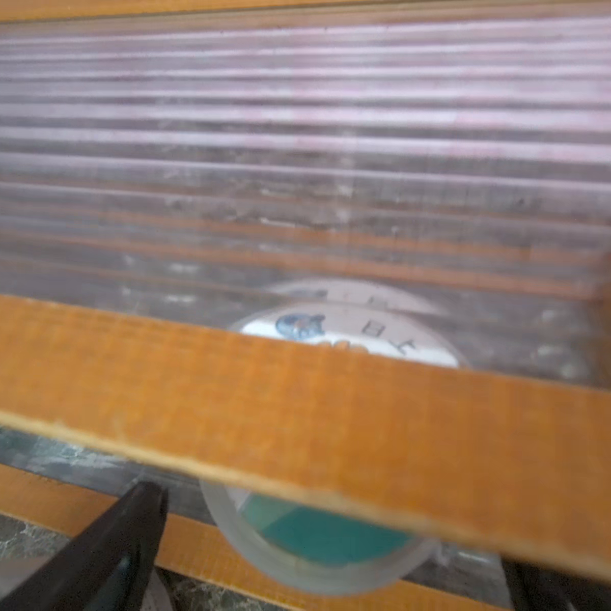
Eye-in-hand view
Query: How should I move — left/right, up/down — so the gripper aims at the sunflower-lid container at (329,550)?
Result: 0.1 centimeters to the right, then 0.3 centimeters down
